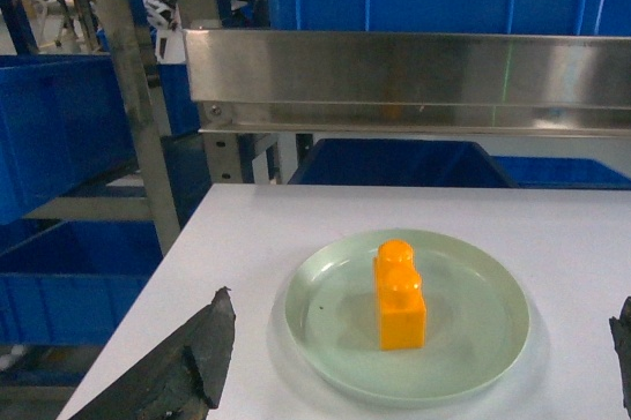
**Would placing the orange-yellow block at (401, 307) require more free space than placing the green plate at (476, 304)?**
no

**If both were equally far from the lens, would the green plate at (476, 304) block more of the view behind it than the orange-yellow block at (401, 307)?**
yes

